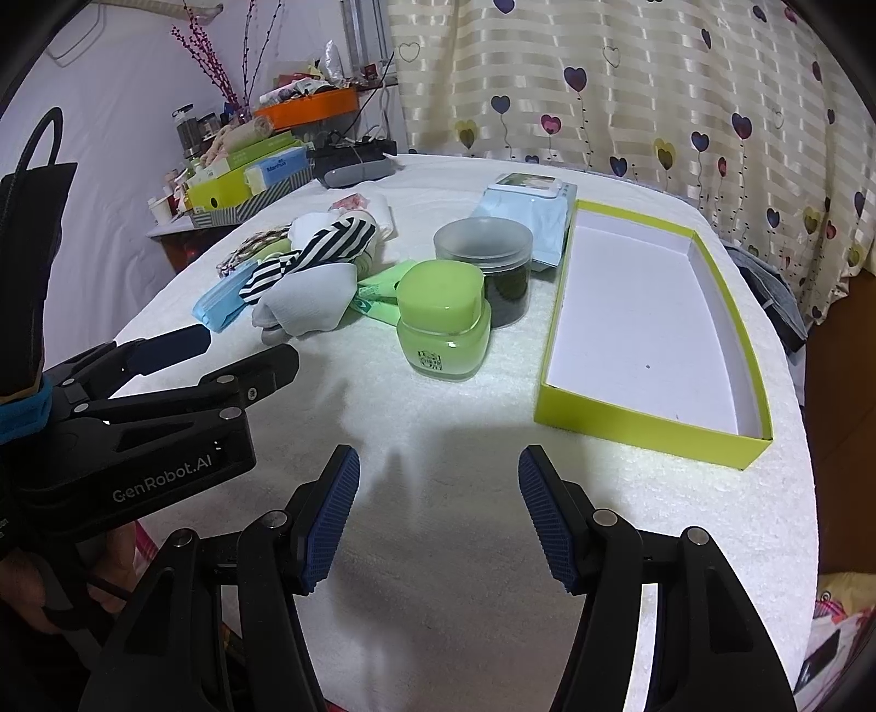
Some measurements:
is the rounded lid @ (444, 329) thinner than 7 cm across
[A] No [B] Yes
=> [B]
Estimate how far from the lens the grey lid @ (485, 258) is.
[A] 35.8 cm [B] 19.8 cm
=> [B]
Which one's further back, the pale blue wipes packet @ (526, 203) or the rounded lid @ (444, 329)?
[A] the pale blue wipes packet [B] the rounded lid
=> [A]
Estimate, in the real 3D scene, the distance from the grey lid @ (485, 258) to the pale blue wipes packet @ (526, 203).
[A] 9.8 cm [B] 21.5 cm [C] 47.3 cm
=> [A]
